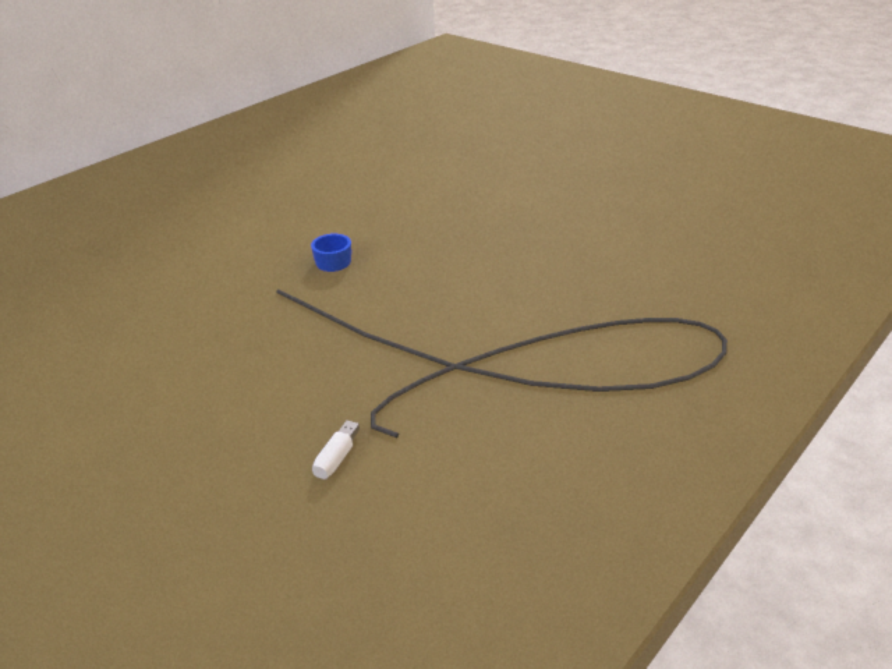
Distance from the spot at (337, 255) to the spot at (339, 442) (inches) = 8.0
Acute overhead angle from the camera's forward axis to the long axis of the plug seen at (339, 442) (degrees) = 24
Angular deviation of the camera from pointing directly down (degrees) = 53
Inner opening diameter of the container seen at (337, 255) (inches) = 1.0
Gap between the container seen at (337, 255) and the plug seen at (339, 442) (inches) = 7.2
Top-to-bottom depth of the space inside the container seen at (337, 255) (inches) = 0.5
